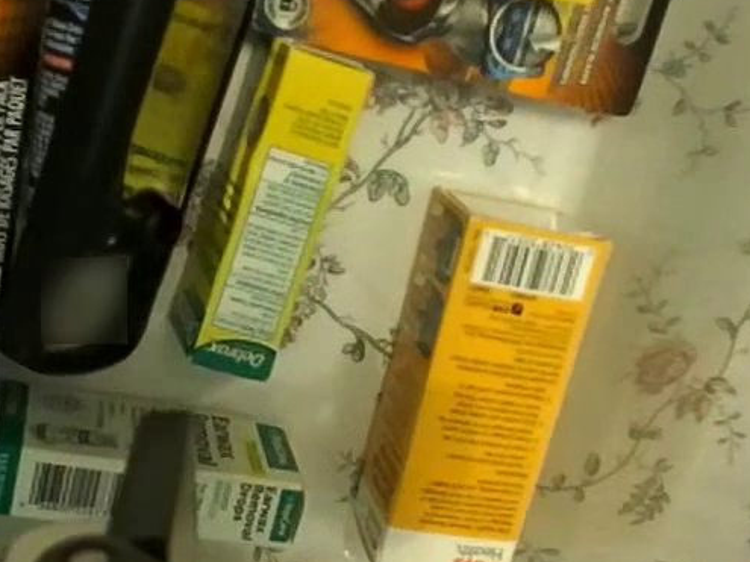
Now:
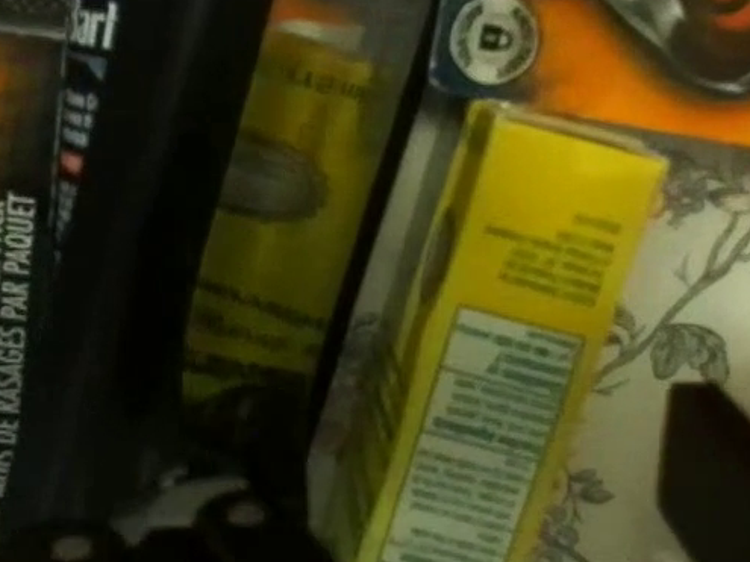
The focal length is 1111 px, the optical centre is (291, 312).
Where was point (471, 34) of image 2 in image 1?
[275, 1]
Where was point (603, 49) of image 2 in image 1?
[343, 13]
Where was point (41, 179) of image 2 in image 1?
[31, 68]
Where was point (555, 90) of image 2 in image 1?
[318, 34]
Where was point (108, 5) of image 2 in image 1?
out of view
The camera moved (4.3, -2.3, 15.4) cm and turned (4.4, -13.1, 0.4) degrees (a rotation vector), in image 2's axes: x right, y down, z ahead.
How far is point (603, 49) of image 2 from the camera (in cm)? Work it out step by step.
Same point in image 1: (343, 13)
Lens distortion: small
With the camera's turn undone = (343, 13) rotated by (-4.4, 13.1, -0.4) degrees = (600, 93)
Disparity in y = 93 - 49 = 44 px
Pixels from centre = 93 - 312 = -219 px
Depth = (focal length * move down - pixels from centre * move ahead) / disparity = (1111 * (-2.3) - (-219) * 15.4) / 44 = (-2555.3 - (-3372.6)) / 44 = 817.3 / 44 = 18.6 cm
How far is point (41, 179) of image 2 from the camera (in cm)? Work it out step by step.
Same point in image 1: (31, 68)
Lens distortion: small
With the camera's turn undone = (31, 68) rotated by (-4.4, 13.1, -0.4) degrees = (290, 163)
Disparity in x = 290 - 41 = 249 px
Pixels from centre = 290 - 291 = -1 px
Depth = (focal length * move right - pixels from centre * move ahead) / disparity = (1111 * 4.3 - (-1) * 15.4) / 249 = (4777.3 - (-15.4)) / 249 = 4792.7 / 249 = 19.2 cm
